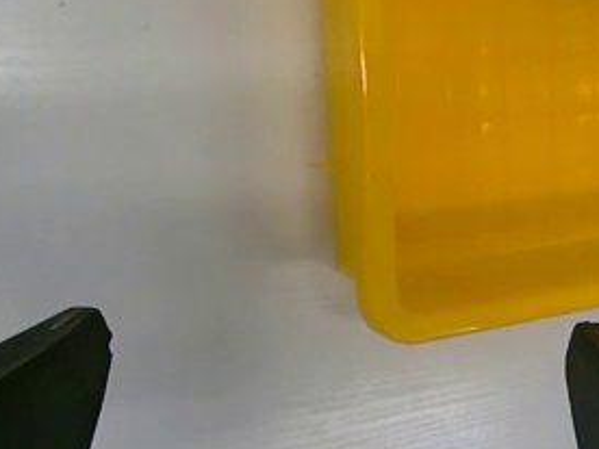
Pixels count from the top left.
Q1. how far away is the spot at column 14, row 319 from the camera in this shot
A1. approx. 31.1 centimeters

Q2. how far away is the spot at column 146, row 228 from the camera in this shot
A2. approx. 32.5 centimeters

Q3. how far away is the spot at column 556, row 18 from the camera in this shot
A3. approx. 37.8 centimeters

Q4. how far away is the spot at column 287, row 33 from the camera in this shot
A4. approx. 33.6 centimeters

Q5. how far away is the spot at column 163, row 391 from the camera in this shot
A5. approx. 33.3 centimeters

